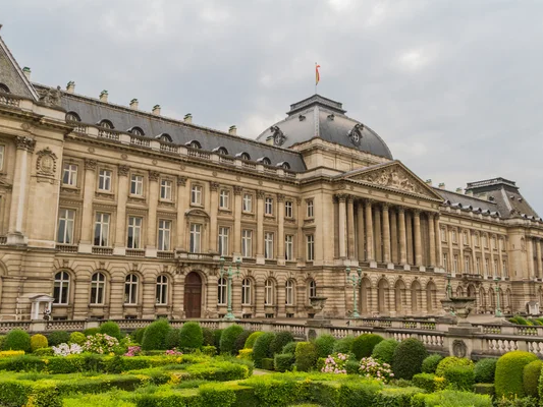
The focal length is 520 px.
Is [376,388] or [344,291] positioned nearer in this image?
[376,388]

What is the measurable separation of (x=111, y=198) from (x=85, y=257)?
5.86m

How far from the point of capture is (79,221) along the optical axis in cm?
4326

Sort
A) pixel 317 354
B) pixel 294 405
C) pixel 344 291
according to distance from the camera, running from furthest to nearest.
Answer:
pixel 344 291 → pixel 317 354 → pixel 294 405

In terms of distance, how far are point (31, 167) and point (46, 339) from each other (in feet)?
51.3

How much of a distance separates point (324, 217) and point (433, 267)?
21.0m

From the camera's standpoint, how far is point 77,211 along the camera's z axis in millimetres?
43389

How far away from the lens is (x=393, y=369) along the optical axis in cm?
2253

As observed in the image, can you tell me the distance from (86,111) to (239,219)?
18.4 metres

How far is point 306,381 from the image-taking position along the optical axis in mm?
17569

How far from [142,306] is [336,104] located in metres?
39.7

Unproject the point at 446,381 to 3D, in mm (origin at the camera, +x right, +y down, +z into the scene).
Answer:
(6640, 6736, 19580)

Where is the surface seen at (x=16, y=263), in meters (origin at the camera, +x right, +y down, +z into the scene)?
(-18.07, 4.23, 36.50)

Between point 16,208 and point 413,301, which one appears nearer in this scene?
point 16,208

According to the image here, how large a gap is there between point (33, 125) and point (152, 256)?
49.1ft

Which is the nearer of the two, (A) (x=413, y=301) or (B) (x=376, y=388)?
(B) (x=376, y=388)

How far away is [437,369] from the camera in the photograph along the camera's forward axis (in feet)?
67.4

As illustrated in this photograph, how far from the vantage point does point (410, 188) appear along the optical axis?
223 feet

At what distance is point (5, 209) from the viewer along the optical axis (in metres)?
37.4

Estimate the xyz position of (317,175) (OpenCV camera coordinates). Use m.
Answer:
(5.27, -3.22, 59.34)

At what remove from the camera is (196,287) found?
49434 millimetres

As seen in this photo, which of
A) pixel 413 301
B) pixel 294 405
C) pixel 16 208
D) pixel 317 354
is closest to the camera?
pixel 294 405

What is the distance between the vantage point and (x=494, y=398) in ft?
60.5
